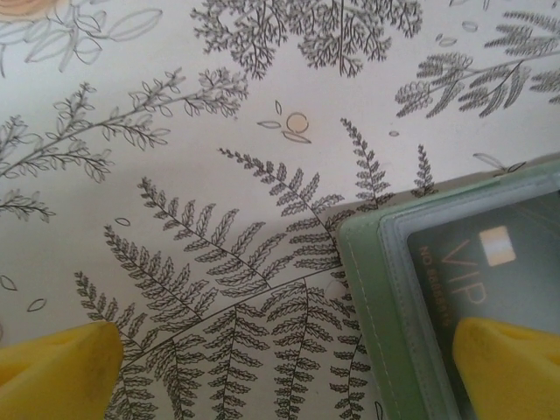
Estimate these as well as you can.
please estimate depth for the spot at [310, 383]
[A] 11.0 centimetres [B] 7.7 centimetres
[A] 11.0 centimetres

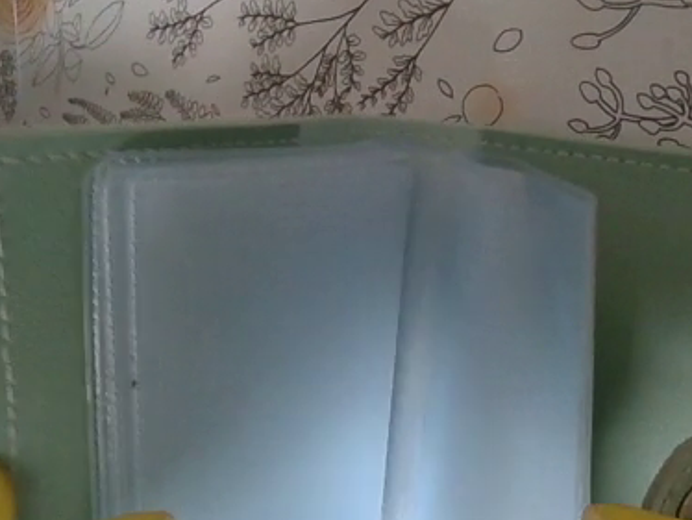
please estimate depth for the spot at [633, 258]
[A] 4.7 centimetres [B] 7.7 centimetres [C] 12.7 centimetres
[C] 12.7 centimetres

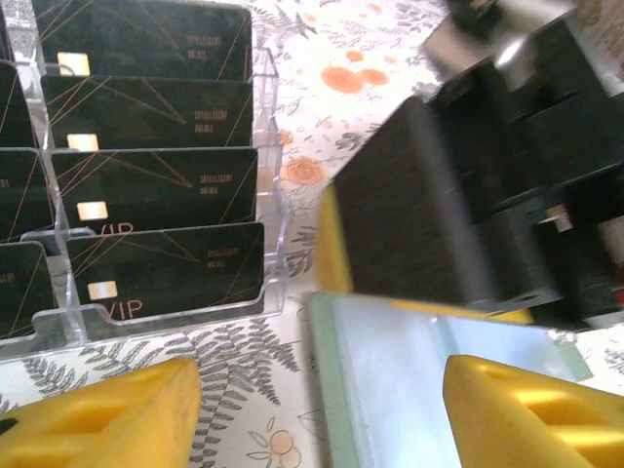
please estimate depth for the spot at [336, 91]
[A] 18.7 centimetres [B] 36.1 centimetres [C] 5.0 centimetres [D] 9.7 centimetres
[B] 36.1 centimetres

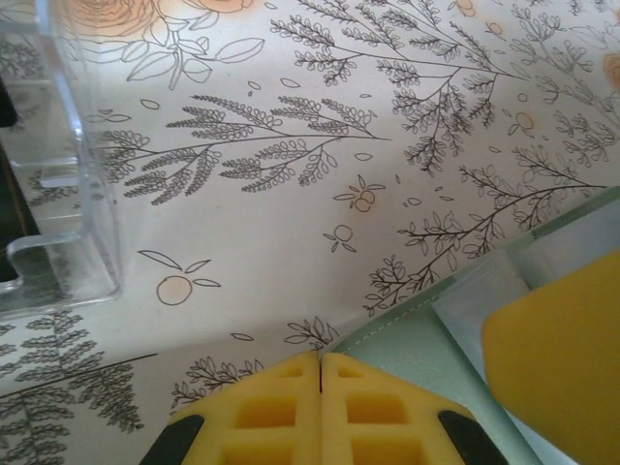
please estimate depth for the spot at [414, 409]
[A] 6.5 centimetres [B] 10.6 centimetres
[A] 6.5 centimetres

